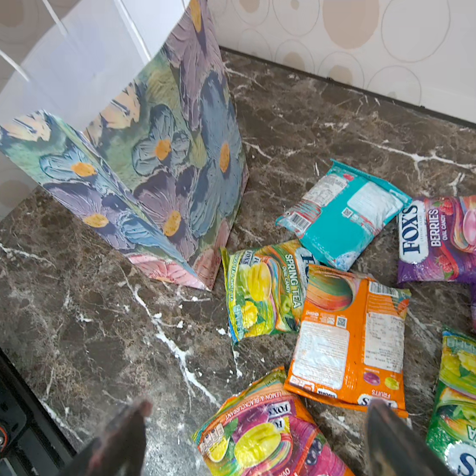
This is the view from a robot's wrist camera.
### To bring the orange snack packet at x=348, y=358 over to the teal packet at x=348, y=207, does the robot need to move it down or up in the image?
up

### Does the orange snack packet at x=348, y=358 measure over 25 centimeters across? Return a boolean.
false

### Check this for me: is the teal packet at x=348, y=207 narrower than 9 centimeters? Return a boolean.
false

